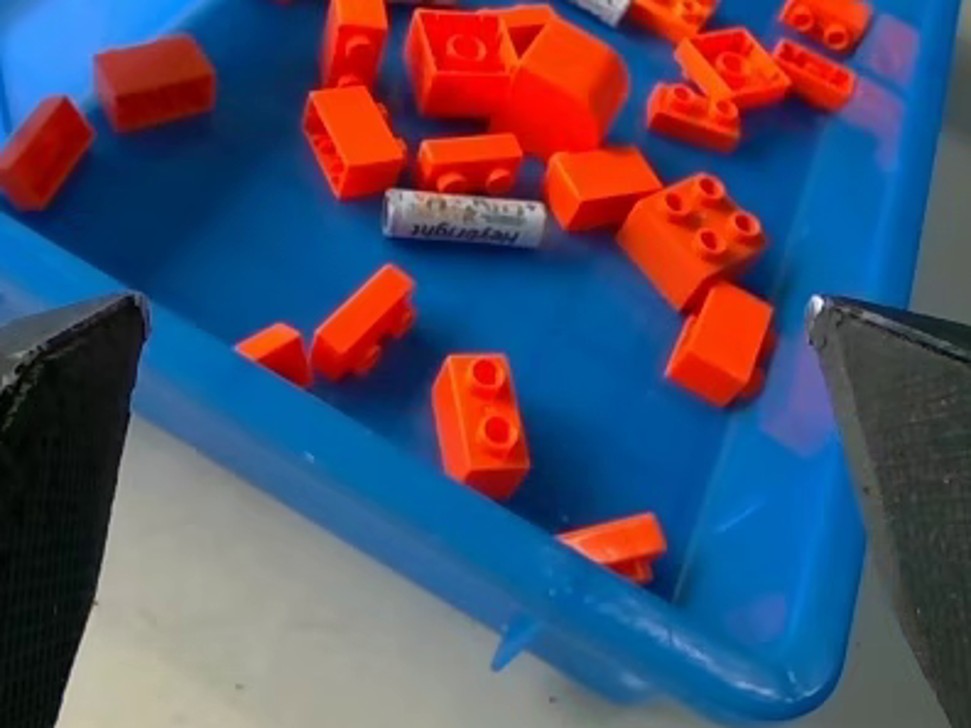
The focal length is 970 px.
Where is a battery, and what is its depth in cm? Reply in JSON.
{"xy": [410, 214], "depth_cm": 25.8}
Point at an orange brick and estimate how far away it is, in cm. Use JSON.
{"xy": [597, 187], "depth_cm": 27.7}
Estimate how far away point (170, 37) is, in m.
0.271
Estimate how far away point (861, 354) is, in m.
0.094
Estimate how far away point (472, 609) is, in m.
0.206
